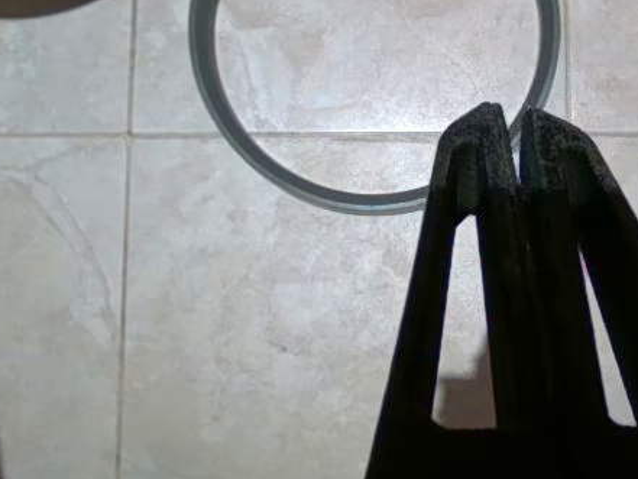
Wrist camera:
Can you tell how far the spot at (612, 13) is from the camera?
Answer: 24.5 in
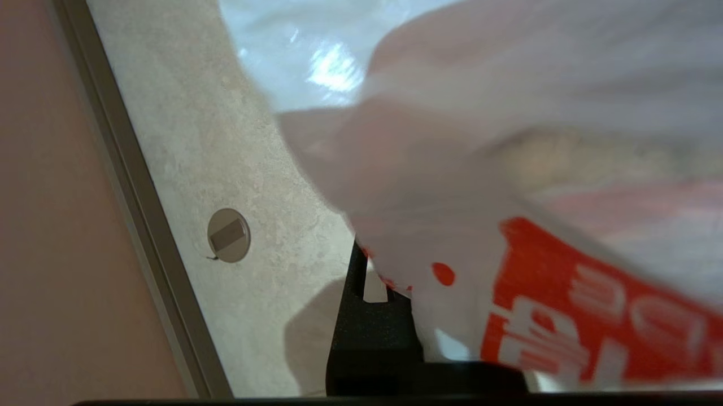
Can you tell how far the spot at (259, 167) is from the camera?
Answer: 15.4 in
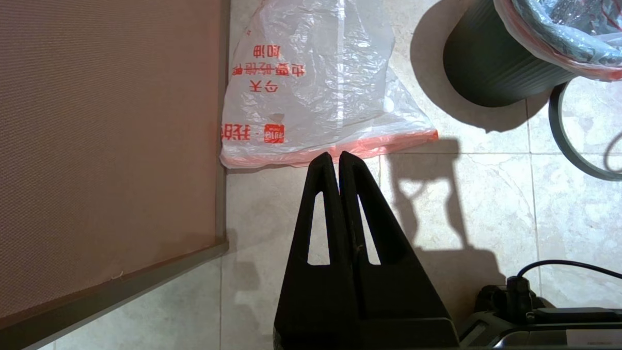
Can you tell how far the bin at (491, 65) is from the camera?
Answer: 22.2 in
